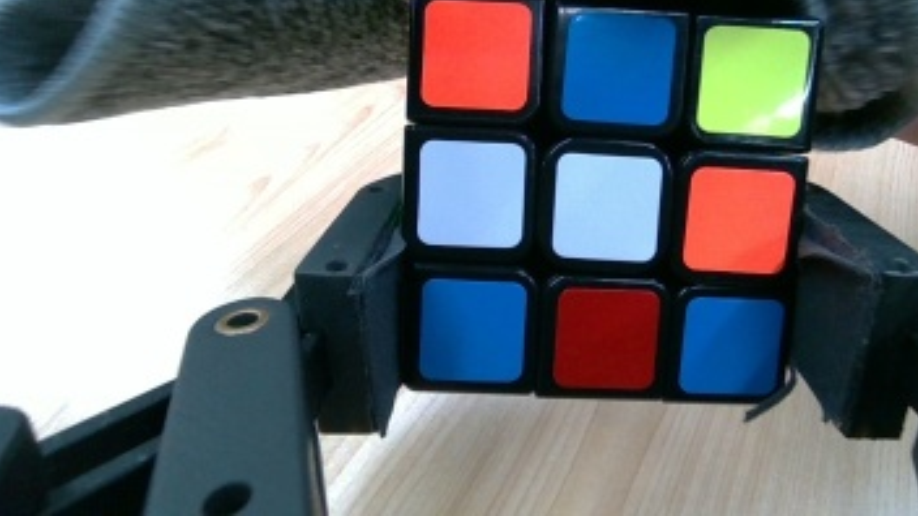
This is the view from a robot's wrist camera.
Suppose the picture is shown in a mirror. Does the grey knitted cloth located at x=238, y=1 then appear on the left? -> no
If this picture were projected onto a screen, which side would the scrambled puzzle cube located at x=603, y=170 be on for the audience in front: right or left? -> right
